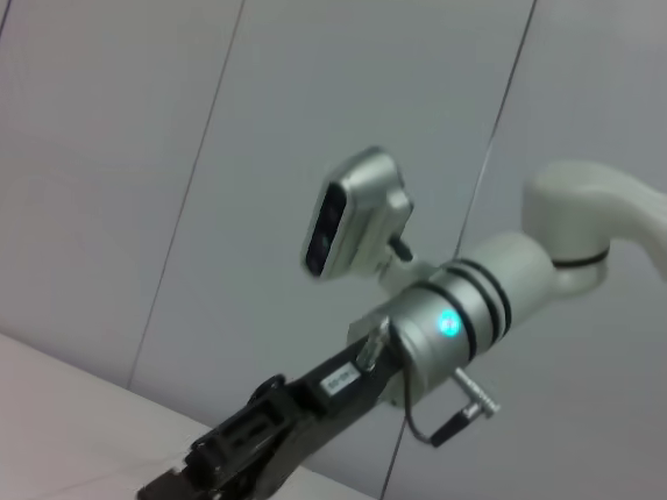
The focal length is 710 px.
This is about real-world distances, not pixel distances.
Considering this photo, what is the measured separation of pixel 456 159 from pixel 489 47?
0.467 feet

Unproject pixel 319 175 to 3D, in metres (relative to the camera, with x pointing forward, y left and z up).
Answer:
(0.918, 0.018, 0.097)

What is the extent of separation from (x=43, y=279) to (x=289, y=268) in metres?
0.37

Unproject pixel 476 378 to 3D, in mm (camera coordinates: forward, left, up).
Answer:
(841, -169, -152)

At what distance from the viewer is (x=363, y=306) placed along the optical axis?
34.89 inches

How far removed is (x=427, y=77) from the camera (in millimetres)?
889

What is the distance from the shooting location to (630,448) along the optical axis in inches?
31.01

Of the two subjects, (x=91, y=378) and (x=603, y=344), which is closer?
(x=603, y=344)

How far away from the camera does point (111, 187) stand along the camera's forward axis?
3.286 feet

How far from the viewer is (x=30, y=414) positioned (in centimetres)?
75.7

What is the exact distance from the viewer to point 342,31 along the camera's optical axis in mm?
925

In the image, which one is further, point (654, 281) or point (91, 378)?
point (91, 378)

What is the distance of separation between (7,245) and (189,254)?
11.51 inches

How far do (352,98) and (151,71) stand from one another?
0.30 m

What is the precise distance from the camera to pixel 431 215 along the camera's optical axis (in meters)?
0.87

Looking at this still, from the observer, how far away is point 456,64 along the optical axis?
88.1cm

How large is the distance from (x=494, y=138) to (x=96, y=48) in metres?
0.58

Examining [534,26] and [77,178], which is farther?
[77,178]

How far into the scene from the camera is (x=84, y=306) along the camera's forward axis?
999mm

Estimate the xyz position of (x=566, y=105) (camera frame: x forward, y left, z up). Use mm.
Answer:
(841, -272, 170)

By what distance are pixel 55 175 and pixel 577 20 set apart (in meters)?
0.73
